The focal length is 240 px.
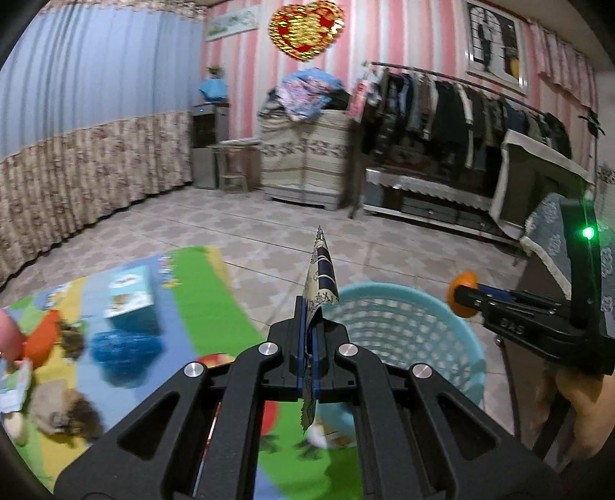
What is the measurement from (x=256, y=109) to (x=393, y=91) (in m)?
1.544

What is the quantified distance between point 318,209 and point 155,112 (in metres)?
2.114

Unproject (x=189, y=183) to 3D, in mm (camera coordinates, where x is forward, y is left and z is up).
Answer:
(2754, 1538, 797)

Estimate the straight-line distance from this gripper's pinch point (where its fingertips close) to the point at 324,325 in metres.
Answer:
0.036

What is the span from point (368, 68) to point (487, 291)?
2013 mm

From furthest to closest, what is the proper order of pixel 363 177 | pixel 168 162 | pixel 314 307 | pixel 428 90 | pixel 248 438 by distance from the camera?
pixel 168 162 → pixel 363 177 → pixel 428 90 → pixel 314 307 → pixel 248 438

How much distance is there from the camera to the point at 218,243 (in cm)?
146.7

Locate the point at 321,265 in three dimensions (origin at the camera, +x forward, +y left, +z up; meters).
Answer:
(0.111, -0.006, -0.010)

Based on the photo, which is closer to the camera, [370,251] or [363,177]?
[370,251]

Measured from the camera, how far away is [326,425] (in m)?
0.175

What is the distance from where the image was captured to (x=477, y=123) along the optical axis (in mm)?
1247

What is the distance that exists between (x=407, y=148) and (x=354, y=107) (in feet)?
2.316

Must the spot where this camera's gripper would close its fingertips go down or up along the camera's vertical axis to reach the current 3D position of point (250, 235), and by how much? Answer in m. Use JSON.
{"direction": "up", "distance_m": 0.092}

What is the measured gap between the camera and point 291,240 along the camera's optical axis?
5.046ft

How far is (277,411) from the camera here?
0.189m

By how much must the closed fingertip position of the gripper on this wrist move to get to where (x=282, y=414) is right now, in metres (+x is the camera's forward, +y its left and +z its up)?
(0.056, 0.024, -0.129)

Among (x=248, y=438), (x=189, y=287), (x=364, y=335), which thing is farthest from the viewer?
(x=364, y=335)

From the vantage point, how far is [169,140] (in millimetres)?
2224

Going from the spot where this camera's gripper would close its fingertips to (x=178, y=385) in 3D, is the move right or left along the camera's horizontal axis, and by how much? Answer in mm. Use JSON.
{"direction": "left", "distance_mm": 39}

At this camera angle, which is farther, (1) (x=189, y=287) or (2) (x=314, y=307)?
(1) (x=189, y=287)

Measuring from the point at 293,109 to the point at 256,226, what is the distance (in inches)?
38.23

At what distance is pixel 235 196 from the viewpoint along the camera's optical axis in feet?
7.666

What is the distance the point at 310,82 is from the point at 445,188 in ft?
4.698

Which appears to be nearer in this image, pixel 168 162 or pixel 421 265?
pixel 421 265

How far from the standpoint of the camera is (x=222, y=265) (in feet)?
1.495

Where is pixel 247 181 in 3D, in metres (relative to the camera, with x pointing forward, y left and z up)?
(2.508, 0.659, 0.693)

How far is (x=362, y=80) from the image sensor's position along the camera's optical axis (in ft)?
4.864
